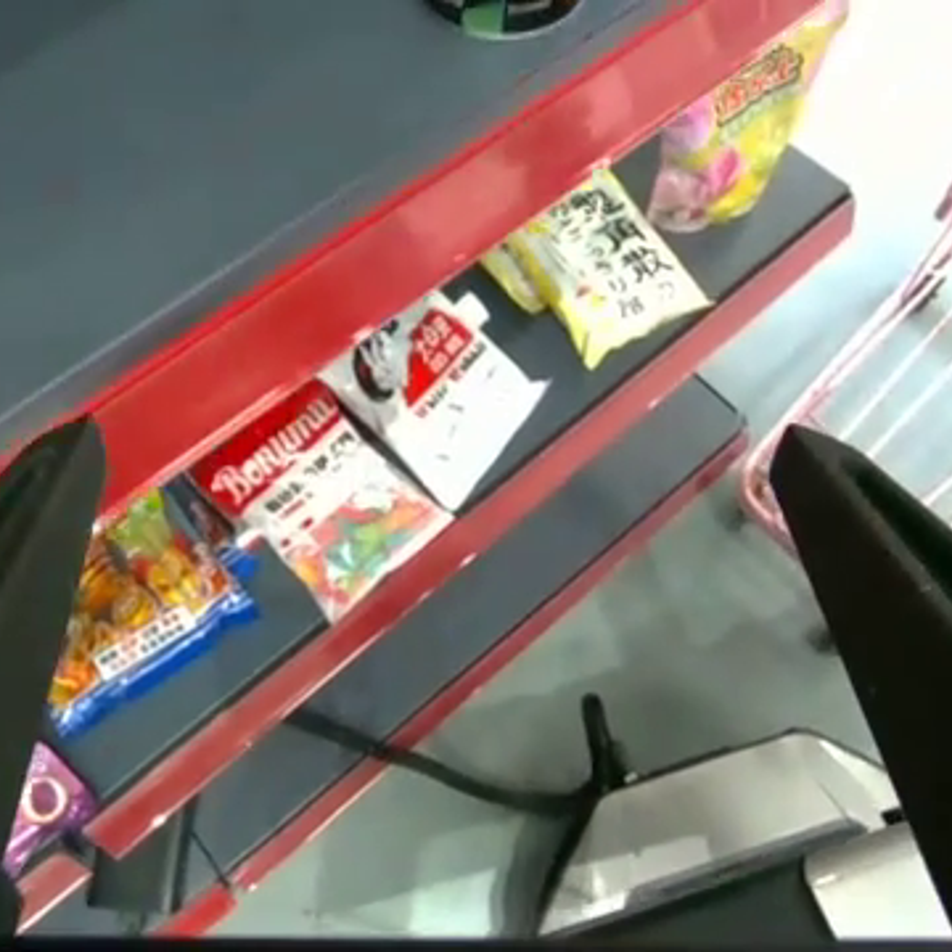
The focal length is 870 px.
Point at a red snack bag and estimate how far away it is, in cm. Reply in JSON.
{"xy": [294, 477], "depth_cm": 67.1}
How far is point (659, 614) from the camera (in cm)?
117.2
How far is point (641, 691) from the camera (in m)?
1.141
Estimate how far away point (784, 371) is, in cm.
128.9
